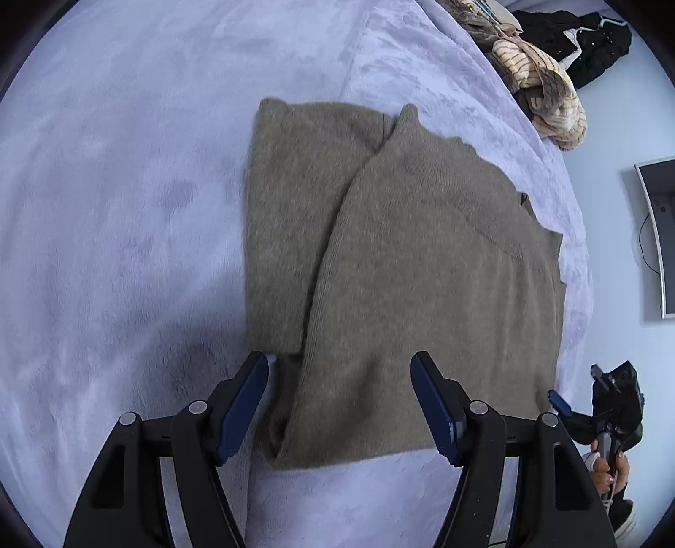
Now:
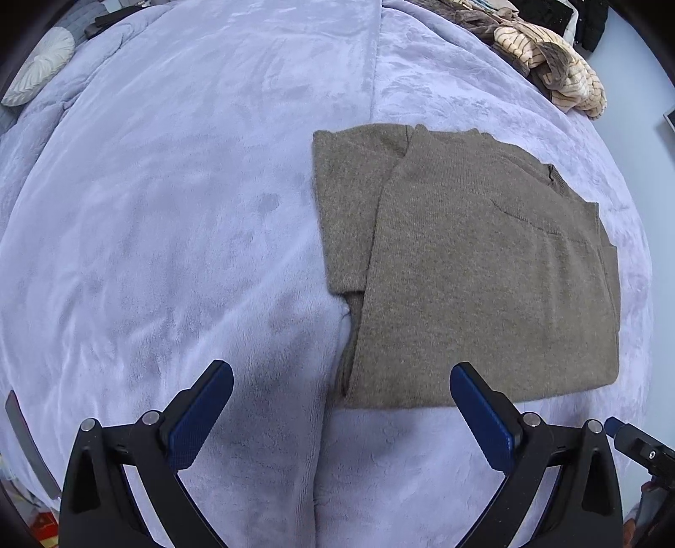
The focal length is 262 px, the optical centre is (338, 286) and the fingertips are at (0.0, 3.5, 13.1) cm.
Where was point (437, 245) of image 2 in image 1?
[398, 261]
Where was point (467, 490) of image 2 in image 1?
[400, 527]
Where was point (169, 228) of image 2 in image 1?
[50, 224]
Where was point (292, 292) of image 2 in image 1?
[200, 343]
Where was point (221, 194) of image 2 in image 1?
[118, 176]
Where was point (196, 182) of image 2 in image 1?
[92, 155]
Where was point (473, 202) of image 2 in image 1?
[444, 214]
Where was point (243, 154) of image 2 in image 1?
[159, 118]
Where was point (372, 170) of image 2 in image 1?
[332, 165]
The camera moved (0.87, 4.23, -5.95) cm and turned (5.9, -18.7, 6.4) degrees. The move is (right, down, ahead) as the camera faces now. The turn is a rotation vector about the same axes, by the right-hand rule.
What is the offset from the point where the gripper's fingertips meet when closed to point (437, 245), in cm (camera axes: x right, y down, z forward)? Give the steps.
Same point in image 1: (398, 261)
Lens distortion: too large to triangulate
Depth ≈ 21.2 cm
Right of the camera ≈ 8.5 cm
Down from the camera ≈ -3.6 cm
Offset = (right, down, depth) − fingertips = (8.5, -3.6, 21.2) − (0.0, 3.5, 13.1) = (8.5, -7.1, 8.1) cm
Between the fingers? no
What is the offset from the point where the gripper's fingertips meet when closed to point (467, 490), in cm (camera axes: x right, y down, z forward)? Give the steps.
Same point in image 1: (400, 527)
Lens distortion: too large to triangulate
Depth ≈ 16.8 cm
Right of the camera ≈ 12.2 cm
Down from the camera ≈ 19.4 cm
Offset = (right, down, depth) − fingertips = (12.2, 19.4, 16.8) − (0.0, 3.5, 13.1) = (12.2, 15.9, 3.7) cm
Between the fingers? no
